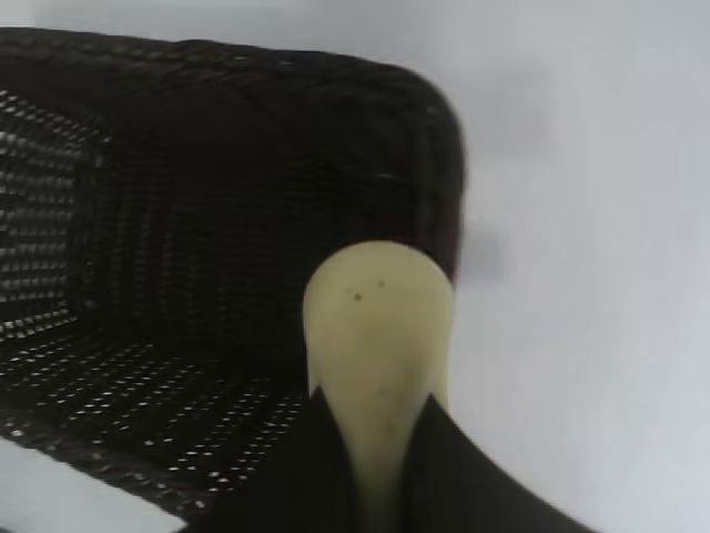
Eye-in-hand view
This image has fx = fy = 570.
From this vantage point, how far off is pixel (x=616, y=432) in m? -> 0.268 metres
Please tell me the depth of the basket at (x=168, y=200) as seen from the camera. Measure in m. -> 0.351 metres
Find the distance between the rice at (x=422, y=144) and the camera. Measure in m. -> This photo doesn't show any rice.
